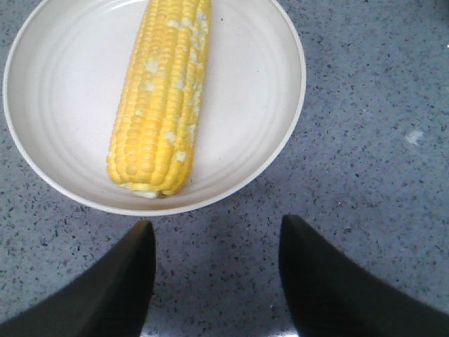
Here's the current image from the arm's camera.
- the yellow corn cob @ [150, 157] up/down from approach axis (gripper frame) (centimeters; positive means up): 0.4
- the yellow corn cob @ [150, 157] depth (centimeters): 17.9
- offset to the white plate @ [67, 62], gripper frame (centimeters; use signs: + is right and up and forward): [-10.3, 4.1, 15.4]
